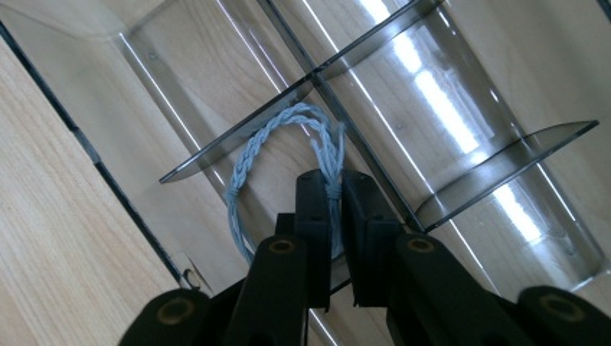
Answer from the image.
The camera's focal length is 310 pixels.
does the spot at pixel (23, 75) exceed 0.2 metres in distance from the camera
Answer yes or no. No
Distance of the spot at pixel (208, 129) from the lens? About 0.120 metres
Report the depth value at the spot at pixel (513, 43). About 0.113 metres
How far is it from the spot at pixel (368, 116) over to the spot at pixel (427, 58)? About 0.030 metres
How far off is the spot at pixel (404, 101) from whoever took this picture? About 0.116 metres
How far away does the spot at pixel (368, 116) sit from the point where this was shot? About 0.117 metres
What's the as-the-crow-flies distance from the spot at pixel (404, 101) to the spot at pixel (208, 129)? About 0.075 metres
